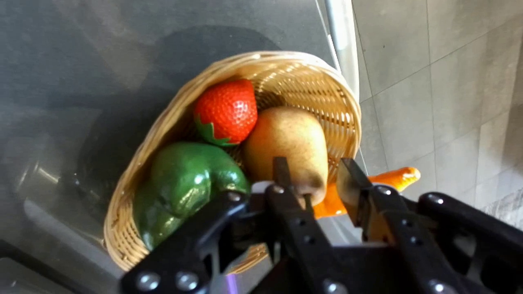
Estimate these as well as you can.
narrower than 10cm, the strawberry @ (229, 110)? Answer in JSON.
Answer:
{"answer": true}
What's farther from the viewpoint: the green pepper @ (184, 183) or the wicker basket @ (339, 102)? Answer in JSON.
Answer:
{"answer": "wicker basket"}
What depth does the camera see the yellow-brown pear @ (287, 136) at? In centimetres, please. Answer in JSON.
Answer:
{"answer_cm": 19.6}
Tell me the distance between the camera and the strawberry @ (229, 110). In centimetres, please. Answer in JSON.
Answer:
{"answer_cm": 19.0}
